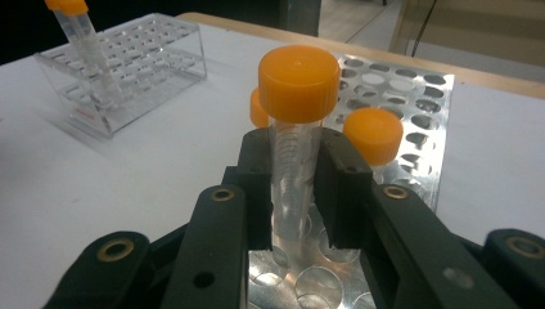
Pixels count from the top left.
Q: Let's figure out how wide the orange cap is.
A: 0.019 m
Q: Compute the depth of the metal rack in camera coordinates.
A: 0.217 m
Q: Please tell me the depth of the orange cap as seen from the camera.
A: 0.062 m
